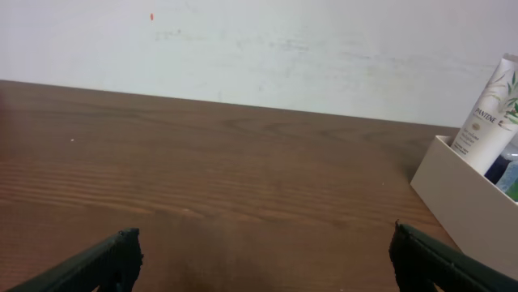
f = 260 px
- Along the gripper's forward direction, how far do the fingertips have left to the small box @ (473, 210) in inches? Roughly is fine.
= 7
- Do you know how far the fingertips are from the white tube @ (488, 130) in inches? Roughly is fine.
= 14
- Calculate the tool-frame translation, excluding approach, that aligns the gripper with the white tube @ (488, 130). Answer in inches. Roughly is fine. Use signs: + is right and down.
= 11, 2
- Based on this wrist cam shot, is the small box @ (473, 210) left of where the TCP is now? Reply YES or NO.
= NO.
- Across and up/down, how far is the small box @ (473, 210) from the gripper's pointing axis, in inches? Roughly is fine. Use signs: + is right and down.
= 10, 5
